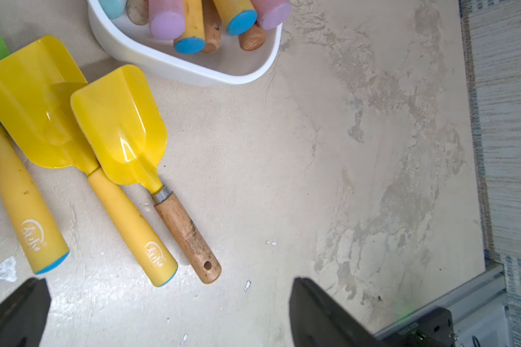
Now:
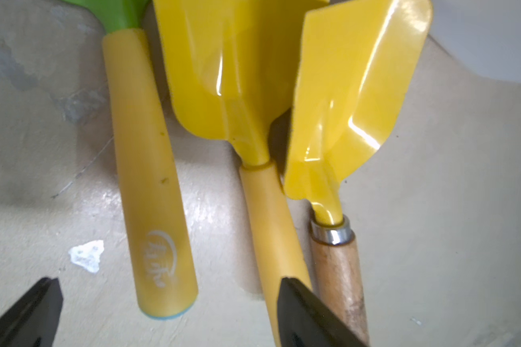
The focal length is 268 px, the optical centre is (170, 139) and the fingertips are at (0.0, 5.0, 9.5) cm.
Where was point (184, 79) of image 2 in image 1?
[30, 141]
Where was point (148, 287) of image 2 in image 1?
[31, 254]
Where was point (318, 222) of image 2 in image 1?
[151, 194]
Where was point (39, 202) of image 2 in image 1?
out of view
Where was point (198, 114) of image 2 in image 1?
[48, 157]
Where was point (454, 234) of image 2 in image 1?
[258, 175]
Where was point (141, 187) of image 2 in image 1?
[11, 200]
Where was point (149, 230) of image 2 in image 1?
[22, 221]
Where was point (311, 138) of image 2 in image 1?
[122, 148]
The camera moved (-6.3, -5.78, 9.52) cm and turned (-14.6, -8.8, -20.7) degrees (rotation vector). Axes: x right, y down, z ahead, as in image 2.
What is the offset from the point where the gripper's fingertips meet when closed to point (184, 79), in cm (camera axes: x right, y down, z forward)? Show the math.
In image 1: (30, 141)
Lens distortion: small
Without the rotation = (30, 141) rotated by (14.6, 8.8, 20.7) degrees = (93, 32)
Parallax in x = 93 - 184 = -91 px
Pixels from centre = 93 - 170 = -77 px
Depth = (focal length × move right - pixels from centre × move ahead) / parallax = (268 × (-6.3) - (-77) × 9.52) / (-91) = (-1688.4 - (-733.04)) / (-91) = -955.36 / (-91) = 10.5 cm
Right of the camera ≈ 0.5 cm
Down from the camera ≈ -2.2 cm
Offset = (right, down, depth) - fingertips = (0.5, -2.2, 10.5) - (0.0, 5.0, 9.5) = (0.5, -7.2, 1.0) cm
Between the fingers? no
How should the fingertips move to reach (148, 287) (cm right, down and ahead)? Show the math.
In image 1: (31, 254)
Lens distortion: small
Without the rotation = (31, 254) rotated by (14.6, 8.8, 20.7) degrees = (68, 134)
Parallax in y = 134 - 287 = -153 px
Pixels from centre = 134 - 139 = -5 px
Depth = (focal length × move down - pixels from centre × move ahead) / parallax = (268 × (-5.78) - (-5) × 9.52) / (-153) = (-1549.04 - (-47.6)) / (-153) = -1501.44 / (-153) = 9.8 cm
Right of the camera ≈ -0.8 cm
Down from the camera ≈ 5.1 cm
Offset = (right, down, depth) - fingertips = (-0.8, 5.1, 9.8) - (0.0, 5.0, 9.5) = (-0.8, 0.1, 0.3) cm
Between the fingers? yes
